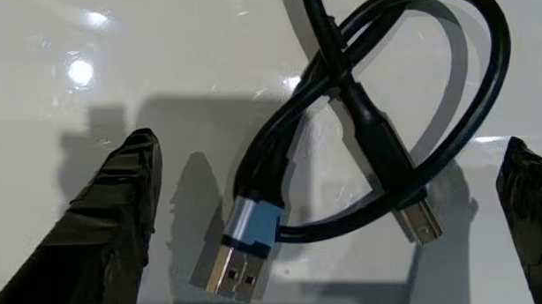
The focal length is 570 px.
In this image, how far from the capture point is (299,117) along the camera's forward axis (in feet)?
0.515

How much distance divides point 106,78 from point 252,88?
4.2cm

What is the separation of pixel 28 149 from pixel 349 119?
9.3 centimetres

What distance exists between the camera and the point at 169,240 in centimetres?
16.1

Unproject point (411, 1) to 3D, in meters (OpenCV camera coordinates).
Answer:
(0.039, -0.042, 0.160)

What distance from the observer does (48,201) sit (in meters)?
0.163

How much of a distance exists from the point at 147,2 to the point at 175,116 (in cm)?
3.4

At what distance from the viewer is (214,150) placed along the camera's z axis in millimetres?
165

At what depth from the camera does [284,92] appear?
0.553 feet

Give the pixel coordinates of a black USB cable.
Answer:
(349, 115)

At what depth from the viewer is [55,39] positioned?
0.166 m

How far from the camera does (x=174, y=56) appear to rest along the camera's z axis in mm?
168

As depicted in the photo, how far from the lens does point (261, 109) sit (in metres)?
0.168

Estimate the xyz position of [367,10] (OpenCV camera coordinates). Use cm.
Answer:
(2.6, -3.9, 15.9)

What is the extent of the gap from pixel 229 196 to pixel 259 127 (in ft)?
0.072
